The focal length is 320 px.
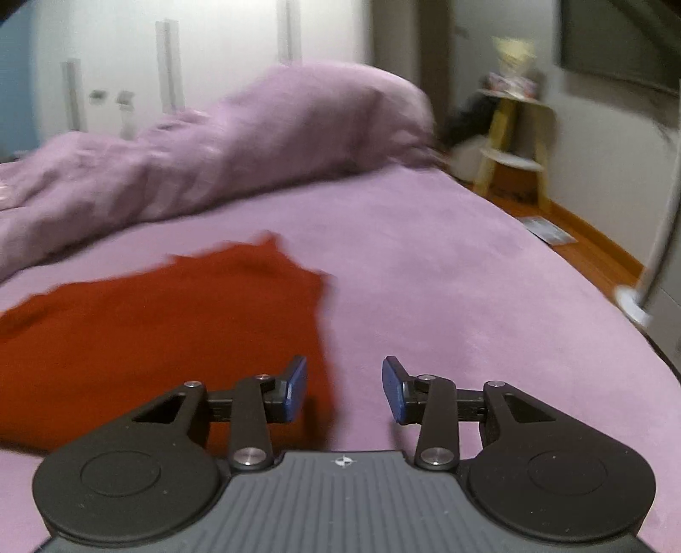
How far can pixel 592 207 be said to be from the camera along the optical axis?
135.0 centimetres

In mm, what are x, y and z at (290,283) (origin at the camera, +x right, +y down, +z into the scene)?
(-48, -5, 280)

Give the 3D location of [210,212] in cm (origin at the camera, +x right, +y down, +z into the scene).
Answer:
(-23.0, -13.2, 50.2)

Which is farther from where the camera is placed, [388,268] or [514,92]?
[514,92]

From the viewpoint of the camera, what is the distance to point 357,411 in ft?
0.623

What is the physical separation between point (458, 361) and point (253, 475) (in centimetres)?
18.9

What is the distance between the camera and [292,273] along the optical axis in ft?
0.953

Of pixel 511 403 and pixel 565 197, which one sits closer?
pixel 511 403

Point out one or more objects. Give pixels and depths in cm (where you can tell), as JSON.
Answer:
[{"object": "yellow stool", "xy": [510, 141], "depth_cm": 181.4}, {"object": "garment", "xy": [149, 323]}]

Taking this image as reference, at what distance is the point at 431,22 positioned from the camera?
2291 mm

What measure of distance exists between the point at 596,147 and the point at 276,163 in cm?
171.2

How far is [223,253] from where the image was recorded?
0.328 m

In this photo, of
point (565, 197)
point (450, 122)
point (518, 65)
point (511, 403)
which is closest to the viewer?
point (511, 403)

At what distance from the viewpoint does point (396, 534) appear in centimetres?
3.7

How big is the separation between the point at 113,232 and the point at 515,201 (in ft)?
7.064

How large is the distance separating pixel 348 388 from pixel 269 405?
0.123 meters

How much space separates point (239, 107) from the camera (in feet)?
1.796

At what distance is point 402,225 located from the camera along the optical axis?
0.400 meters
